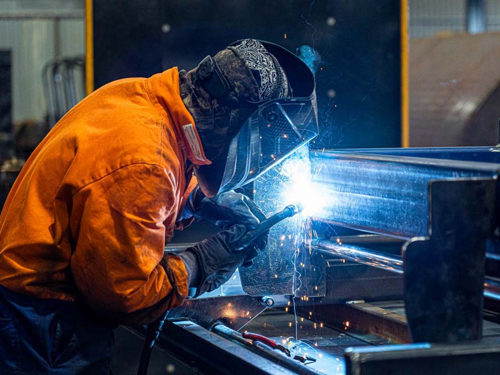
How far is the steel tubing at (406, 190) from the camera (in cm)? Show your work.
Opposite edges: (314, 152), (488, 178)
Actual span ≈ 36.8 cm
Span in pixels = sqrt((488 - 314)^2 + (178 - 152)^2) = 176 px
Focal length ≈ 1570 px
Distance from the camera = focal length * actual span / span in pixels = 1570 * 36.8 / 176 = 328.3 cm
